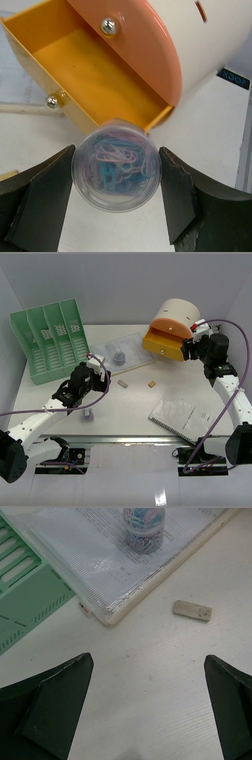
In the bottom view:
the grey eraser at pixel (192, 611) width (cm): 2.2
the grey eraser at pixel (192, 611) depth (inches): 11.9
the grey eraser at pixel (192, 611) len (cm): 5.6
